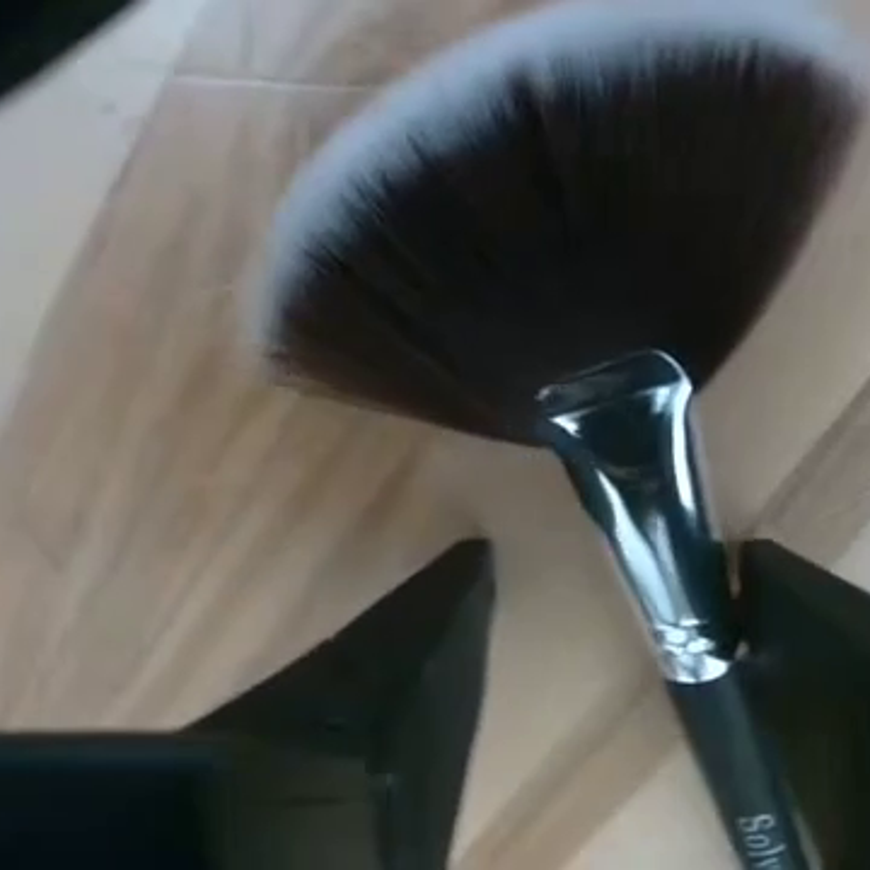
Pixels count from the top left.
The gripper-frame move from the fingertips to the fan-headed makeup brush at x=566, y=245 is 0.3 inches to the left, 1.8 inches up and 0.3 inches back.
